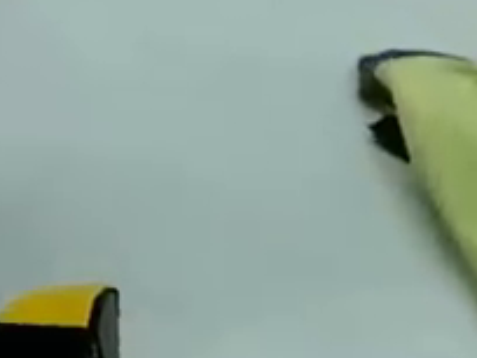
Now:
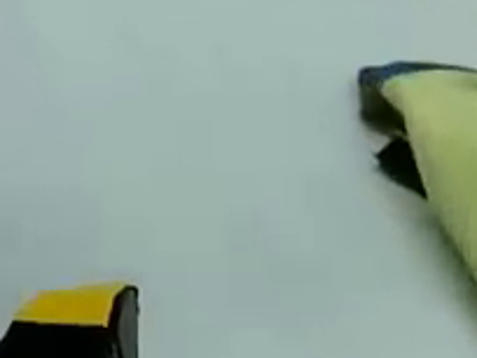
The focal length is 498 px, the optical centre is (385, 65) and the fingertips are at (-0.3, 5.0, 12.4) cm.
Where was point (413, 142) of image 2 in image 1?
[401, 118]
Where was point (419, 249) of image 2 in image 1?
[405, 212]
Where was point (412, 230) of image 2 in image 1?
[400, 195]
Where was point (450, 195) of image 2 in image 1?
[432, 164]
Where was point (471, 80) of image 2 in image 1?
[453, 66]
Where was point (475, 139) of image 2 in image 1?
[457, 117]
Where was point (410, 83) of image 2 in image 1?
[399, 66]
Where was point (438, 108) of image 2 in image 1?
[424, 90]
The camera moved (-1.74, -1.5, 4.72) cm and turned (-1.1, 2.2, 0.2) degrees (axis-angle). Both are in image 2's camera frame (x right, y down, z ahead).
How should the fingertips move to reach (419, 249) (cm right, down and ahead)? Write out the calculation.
Same point in image 1: (405, 212)
Lens distortion: too large to triangulate
Depth by eye ≈ 24.3 cm
Right of the camera ≈ 1.7 cm
Down from the camera ≈ 9.4 cm
Offset = (right, down, depth) - fingertips = (1.7, 9.4, 24.3) - (-0.3, 5.0, 12.4) = (2.0, 4.4, 11.9) cm
Would the fingertips close on that exact spot? no
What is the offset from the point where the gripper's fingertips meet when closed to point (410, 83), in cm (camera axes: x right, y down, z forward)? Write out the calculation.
Same point in image 1: (399, 66)
Lens distortion: small
With the camera's turn undone = (399, 66) rotated by (1.1, -2.2, -0.2) degrees = (380, 56)
Shift in x = 380 - 410 = -30 px
Pixels from centre = 380 - 385 = -5 px
Depth = (focal length · move right - pixels from centre · move ahead) / shift = (498 · (-1.74) - (-5) · 4.72) / (-30) = (-866.52 - (-23.6)) / (-30) = -842.92 / (-30) = 28.1 cm
Right of the camera = (x - centre x) · depth / focal length = (410 - 385) · 28.1 / 498 = 1.4 cm
Down from the camera = (y - centre y) · depth / focal length = (83 - 65) · 28.1 / 498 = 1.0 cm
Offset = (right, down, depth) - fingertips = (1.4, 1.0, 28.1) - (-0.3, 5.0, 12.4) = (1.7, -4.0, 15.7) cm
Would the fingertips close on that exact spot? no
